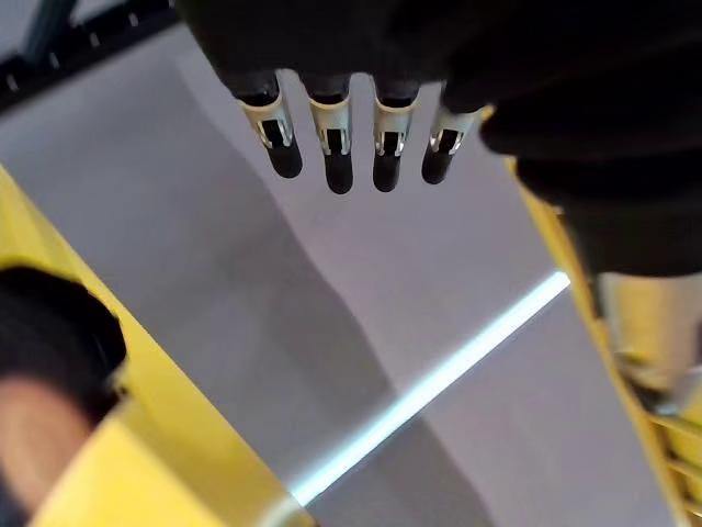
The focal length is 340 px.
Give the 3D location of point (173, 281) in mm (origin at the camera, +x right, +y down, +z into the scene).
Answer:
(-365, -7, 675)

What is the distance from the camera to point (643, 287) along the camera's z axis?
0.115m

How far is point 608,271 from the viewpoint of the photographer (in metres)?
0.114

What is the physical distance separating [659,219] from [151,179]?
0.769 metres

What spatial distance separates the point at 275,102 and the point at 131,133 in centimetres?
72.0

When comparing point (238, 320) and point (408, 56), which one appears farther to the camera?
point (238, 320)

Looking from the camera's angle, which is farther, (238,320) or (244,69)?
(238,320)

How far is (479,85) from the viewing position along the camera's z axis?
48 millimetres

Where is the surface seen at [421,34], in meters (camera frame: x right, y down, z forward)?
(0.008, -0.033, 0.045)

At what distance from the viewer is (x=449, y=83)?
0.165 ft

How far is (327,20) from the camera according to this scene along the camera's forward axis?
4.8 centimetres

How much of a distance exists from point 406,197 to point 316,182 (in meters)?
0.209

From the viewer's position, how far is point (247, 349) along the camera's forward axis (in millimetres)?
720

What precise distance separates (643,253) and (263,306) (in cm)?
69.1

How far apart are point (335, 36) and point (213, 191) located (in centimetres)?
71.9

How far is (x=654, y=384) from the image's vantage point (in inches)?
6.82

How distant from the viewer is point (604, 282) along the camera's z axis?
0.398 feet

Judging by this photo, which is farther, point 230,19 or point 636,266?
point 636,266

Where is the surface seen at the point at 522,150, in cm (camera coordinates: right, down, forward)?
(2.5, -2.0, 5.2)

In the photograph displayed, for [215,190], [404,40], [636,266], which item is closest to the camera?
[404,40]

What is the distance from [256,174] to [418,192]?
36.3 centimetres

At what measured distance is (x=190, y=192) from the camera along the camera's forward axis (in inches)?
26.71

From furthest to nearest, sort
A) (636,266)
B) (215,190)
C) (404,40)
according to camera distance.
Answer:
(215,190) → (636,266) → (404,40)
